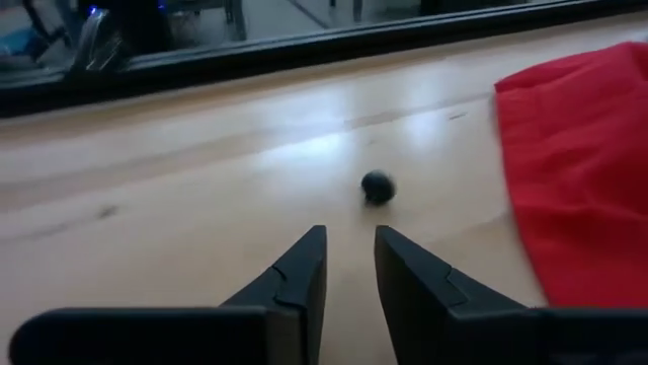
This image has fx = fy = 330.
**How far must I push the gripper forward so the fingertips line up with the small dark ball? A rough figure will do.**
~40 millimetres

**How far do the fingertips need to slide left or right to match up with the small dark ball? A rough figure will do.**
Right: 13 millimetres

**In the picture from the camera on the wrist, what's the up/down difference between the small dark ball and the gripper's direction line? A rough figure will do.**
Up: 5 millimetres

